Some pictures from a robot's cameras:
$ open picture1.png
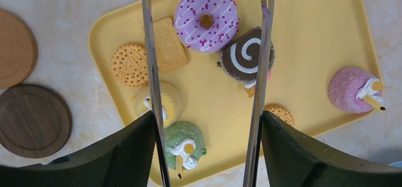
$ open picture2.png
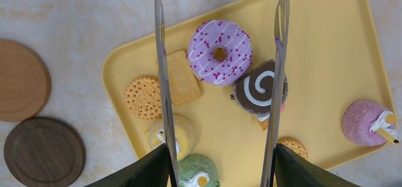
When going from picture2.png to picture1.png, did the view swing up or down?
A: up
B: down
B
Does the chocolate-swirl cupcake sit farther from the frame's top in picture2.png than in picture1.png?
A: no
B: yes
B
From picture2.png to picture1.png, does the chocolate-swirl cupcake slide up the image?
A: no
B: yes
B
